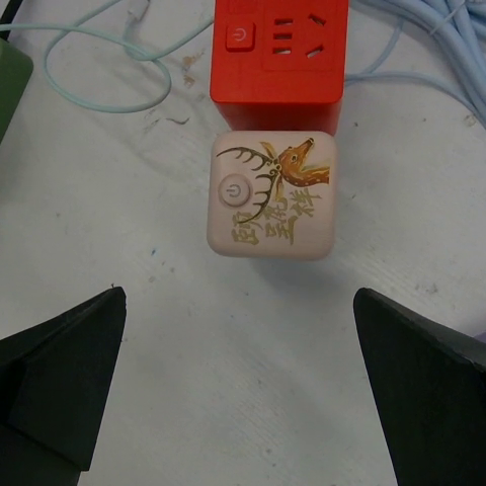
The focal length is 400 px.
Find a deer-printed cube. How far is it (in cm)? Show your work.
Location: (271, 208)
Edges: (210, 191), (334, 196)
Span in pixels = √((334 − 210)² + (196 − 191)²) = 124 px
Real span ≈ 5.4 cm
Depth = focal length × real span ÷ span in pixels = 400 × 5.4 ÷ 124 = 17.4 cm
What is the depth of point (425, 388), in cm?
9.0
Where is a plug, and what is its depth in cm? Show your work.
Location: (278, 50)
Edges: (211, 61), (345, 67)
Span in pixels = √((345 − 211)² + (67 − 61)²) = 134 px
Real span ≈ 5.8 cm
Depth = focal length × real span ÷ span in pixels = 400 × 5.8 ÷ 134 = 17.3 cm
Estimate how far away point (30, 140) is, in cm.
28.9
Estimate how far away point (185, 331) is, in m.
0.27
